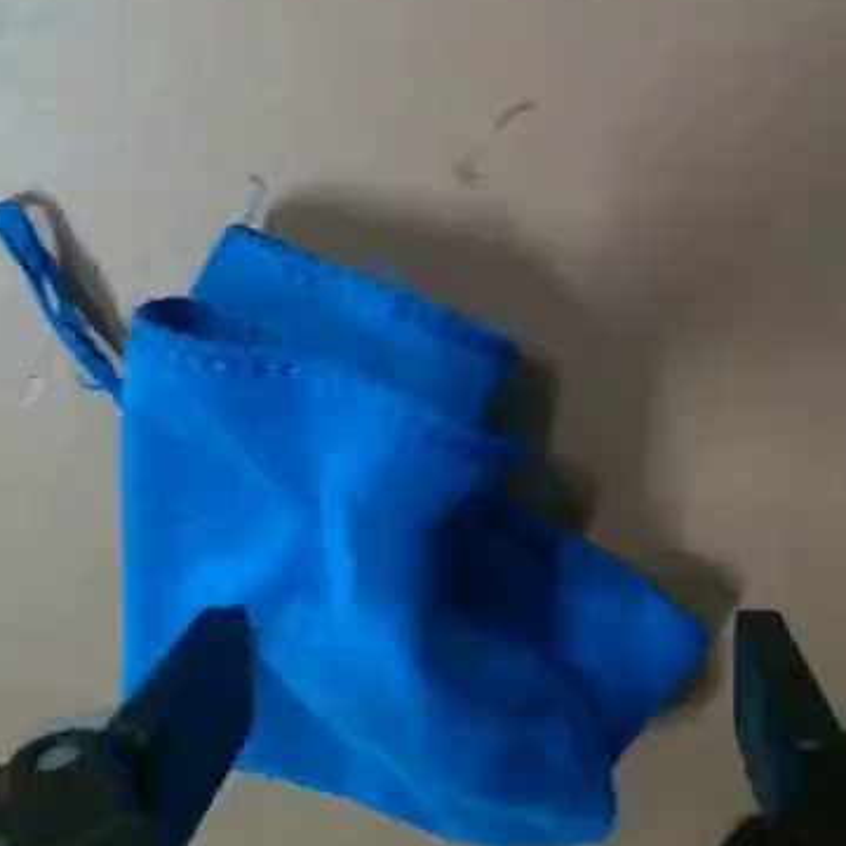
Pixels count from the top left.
Where's the cloth at (348, 560) relative to the claw, left or right? Format: JSON
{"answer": "left"}
How far ahead along the tool axis is the cloth at (348, 560) from the TCP? (in cm) Format: JSON
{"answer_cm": 1.1}
